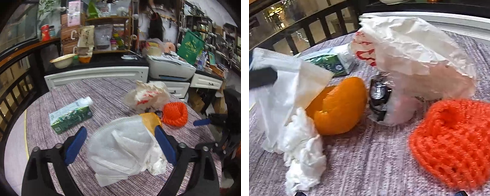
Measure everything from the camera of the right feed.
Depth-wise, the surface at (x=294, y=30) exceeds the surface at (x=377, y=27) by 1117mm.
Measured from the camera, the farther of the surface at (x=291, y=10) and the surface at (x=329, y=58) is the surface at (x=291, y=10).
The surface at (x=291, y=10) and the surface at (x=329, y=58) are 1166mm apart.
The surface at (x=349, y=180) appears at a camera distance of 173mm.
